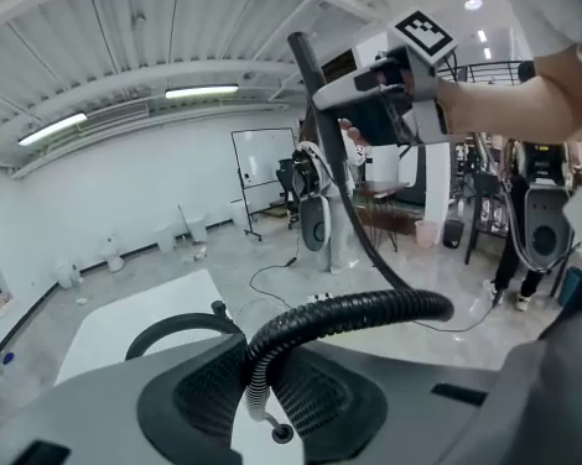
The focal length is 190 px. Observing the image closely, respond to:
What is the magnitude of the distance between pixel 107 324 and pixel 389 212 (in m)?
3.090

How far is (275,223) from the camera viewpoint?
12.083 feet

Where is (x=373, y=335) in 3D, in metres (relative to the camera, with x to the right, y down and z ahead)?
(0.545, 0.641, 1.077)

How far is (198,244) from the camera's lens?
10.276 ft

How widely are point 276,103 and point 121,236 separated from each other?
4570 millimetres

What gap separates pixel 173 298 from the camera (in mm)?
844

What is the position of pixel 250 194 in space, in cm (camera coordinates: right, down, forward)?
(-85.6, -83.3, 396.6)

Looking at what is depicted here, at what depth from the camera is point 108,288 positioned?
1886 mm

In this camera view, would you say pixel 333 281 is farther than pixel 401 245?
No

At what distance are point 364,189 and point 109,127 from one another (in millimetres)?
4090

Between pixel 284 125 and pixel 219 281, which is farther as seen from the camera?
pixel 284 125

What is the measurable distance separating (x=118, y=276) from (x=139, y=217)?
1370 mm

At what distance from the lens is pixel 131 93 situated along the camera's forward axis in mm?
1935

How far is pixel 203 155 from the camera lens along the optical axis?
11.885 ft

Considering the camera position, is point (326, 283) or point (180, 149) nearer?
point (326, 283)

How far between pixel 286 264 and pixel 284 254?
0.299 metres

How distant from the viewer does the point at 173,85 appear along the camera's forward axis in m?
2.313

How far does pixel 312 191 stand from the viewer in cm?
154.4

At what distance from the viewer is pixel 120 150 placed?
258.8 cm

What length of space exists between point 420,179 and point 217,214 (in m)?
3.879

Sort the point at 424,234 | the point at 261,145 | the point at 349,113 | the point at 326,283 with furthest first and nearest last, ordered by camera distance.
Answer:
the point at 261,145
the point at 424,234
the point at 326,283
the point at 349,113

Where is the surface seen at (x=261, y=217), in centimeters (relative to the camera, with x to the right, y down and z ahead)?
(-66.2, -36.4, 427.0)

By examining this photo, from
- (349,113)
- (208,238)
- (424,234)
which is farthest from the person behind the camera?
(208,238)
